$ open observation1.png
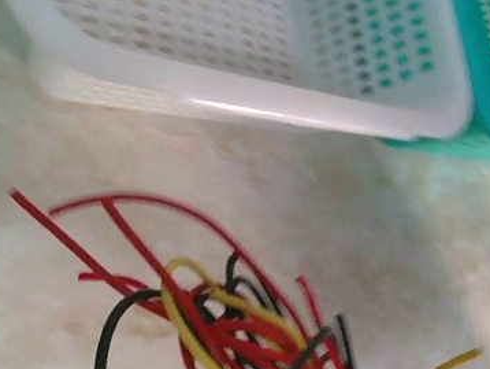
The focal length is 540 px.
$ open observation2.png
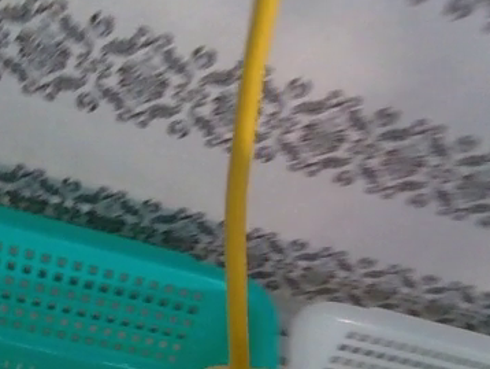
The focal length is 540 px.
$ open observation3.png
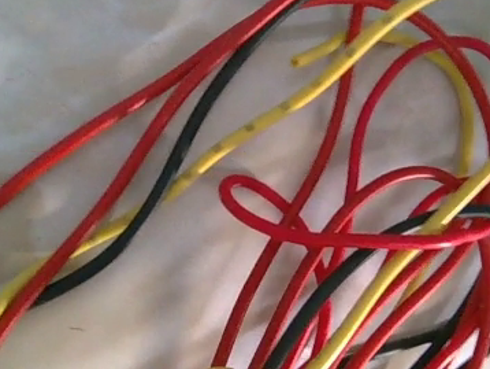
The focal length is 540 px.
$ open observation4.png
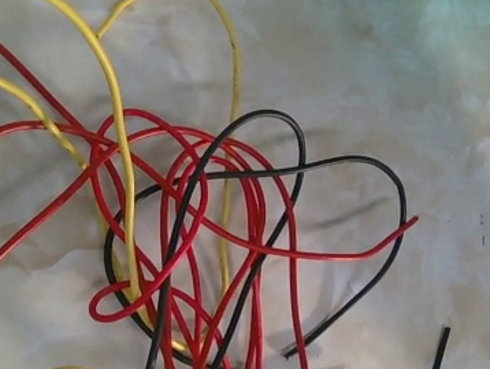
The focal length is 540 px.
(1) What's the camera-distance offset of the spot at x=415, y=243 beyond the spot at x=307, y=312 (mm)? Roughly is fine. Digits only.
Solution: 48
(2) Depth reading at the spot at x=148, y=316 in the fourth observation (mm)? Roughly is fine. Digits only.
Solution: 216
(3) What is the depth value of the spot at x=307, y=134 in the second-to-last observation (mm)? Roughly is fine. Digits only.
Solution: 137
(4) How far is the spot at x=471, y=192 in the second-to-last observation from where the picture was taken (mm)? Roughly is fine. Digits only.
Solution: 113
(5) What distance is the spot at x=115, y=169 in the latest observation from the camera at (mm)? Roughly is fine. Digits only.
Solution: 230
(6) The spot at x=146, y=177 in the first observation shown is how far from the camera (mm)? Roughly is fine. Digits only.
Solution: 301
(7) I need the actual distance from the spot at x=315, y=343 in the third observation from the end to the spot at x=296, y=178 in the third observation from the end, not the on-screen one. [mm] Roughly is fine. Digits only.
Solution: 117
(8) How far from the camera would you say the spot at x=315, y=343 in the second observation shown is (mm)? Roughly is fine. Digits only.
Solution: 380
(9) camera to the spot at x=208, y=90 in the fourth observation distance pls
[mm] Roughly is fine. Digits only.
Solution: 265
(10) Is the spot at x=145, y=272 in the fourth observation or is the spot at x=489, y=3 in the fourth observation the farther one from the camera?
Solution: spot at x=489, y=3 in the fourth observation
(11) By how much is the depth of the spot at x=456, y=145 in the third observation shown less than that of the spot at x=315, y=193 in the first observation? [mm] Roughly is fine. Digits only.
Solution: 220
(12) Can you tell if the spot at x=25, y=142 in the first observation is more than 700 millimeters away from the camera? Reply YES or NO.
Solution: NO
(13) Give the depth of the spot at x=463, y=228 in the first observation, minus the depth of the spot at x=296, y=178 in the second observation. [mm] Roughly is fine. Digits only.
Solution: 92
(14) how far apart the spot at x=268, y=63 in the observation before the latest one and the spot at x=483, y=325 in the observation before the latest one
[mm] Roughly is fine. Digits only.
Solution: 89
